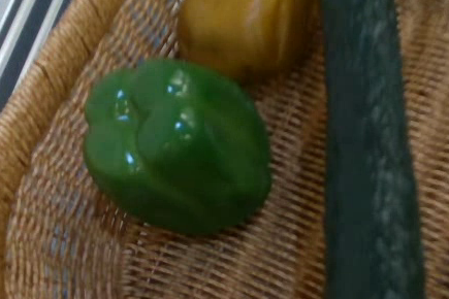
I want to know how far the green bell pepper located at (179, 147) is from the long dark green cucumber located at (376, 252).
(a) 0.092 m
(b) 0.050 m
a

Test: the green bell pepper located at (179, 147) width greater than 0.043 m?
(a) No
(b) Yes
b

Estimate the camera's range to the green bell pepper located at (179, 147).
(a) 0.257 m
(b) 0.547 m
a

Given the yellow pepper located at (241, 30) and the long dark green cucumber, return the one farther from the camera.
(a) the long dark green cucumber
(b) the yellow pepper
b

